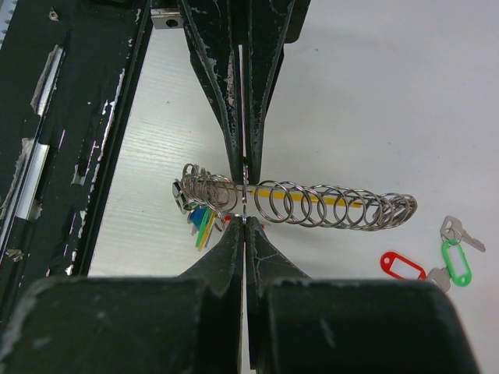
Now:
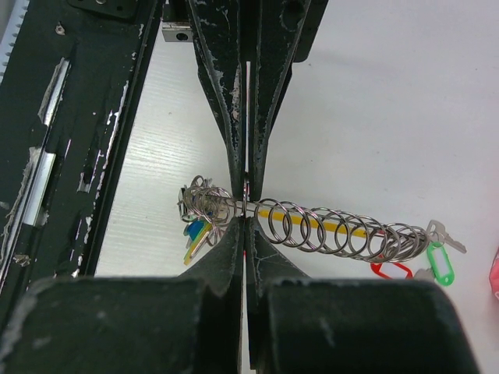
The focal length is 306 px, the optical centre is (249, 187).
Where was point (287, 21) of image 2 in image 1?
moved
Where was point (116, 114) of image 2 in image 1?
[112, 103]
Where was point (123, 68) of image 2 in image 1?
[119, 55]
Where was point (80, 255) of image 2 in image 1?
[74, 251]
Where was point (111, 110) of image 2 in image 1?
[107, 99]
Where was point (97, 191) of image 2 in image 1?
[92, 184]
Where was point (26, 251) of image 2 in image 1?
[18, 245]
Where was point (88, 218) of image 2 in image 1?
[82, 212]
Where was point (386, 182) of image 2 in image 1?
[398, 175]
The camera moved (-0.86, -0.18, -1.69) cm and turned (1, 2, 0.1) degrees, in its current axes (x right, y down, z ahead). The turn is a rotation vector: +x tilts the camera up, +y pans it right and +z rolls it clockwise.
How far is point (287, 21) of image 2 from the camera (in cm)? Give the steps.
Same point in image 1: it moved, so can't triangulate
Depth by eye ~ 10.5 cm
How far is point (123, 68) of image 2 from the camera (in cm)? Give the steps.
Same point in image 1: (119, 55)
Lens distortion: small
Corrected for the turn = (119, 55) rotated by (-1, -2, -0.1) degrees = (107, 60)
Parallax in x = 107 - 123 = -16 px
Pixels from centre = 107 - 249 = -142 px
Depth = (focal length * move right - pixels from centre * move ahead) / parallax = (306 * (-0.86) - (-142) * (-1.69)) / (-16) = (-263.16 - 239.98) / (-16) = -503.14 / (-16) = 31.4 cm
